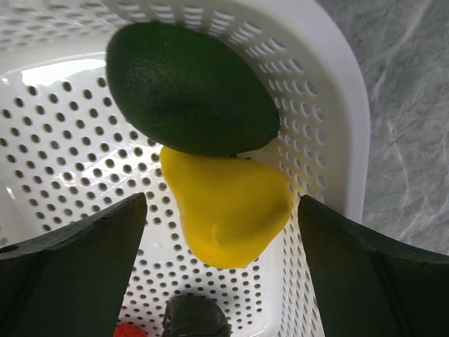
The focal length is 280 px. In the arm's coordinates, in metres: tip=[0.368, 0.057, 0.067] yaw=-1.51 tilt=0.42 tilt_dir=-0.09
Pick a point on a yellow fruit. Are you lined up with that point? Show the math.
Yellow fruit: pixel (224, 207)
Where the gripper would land: (220, 201)
Gap right in the picture ≈ 0.002 m
Gap up in the picture ≈ 0.003 m
Picture right, in the arm's axes = (cos(yaw), sin(yaw)) = (cos(-1.51), sin(-1.51)) = (0.061, -0.998)
Picture up, in the arm's axes = (-sin(yaw), cos(yaw)) = (0.998, 0.061)
Move = gap right · picture right + gap up · picture up = 0.002 · (0.061, -0.998) + 0.003 · (0.998, 0.061) = (0.003, -0.002) m
Target = tip + move = (0.368, 0.057) + (0.003, -0.002) = (0.371, 0.055) m
Distance to move = √(0.003² + (-0.002)²) = 0.004 m
Lined up (within 0.02 m)? 0.004 < 0.02, so yes
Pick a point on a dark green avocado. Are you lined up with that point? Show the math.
Dark green avocado: pixel (189, 88)
Where the gripper would land: (220, 201)
Gap right in the picture ≈ -0.012 m
Gap up in the picture ≈ 0.061 m
Picture right, in the arm's axes = (cos(yaw), sin(yaw)) = (cos(-1.51), sin(-1.51)) = (0.061, -0.998)
Picture up, in the arm's axes = (-sin(yaw), cos(yaw)) = (0.998, 0.061)
Move = gap right · picture right + gap up · picture up = -0.012 · (0.061, -0.998) + 0.061 · (0.998, 0.061) = (0.060, 0.016) m
Target = tip + move = (0.368, 0.057) + (0.060, 0.016) = (0.428, 0.073) m
Distance to move = √(0.060² + 0.016²) = 0.062 m
Lined up (within 0.02 m)? 0.062 ≥ 0.02, so no
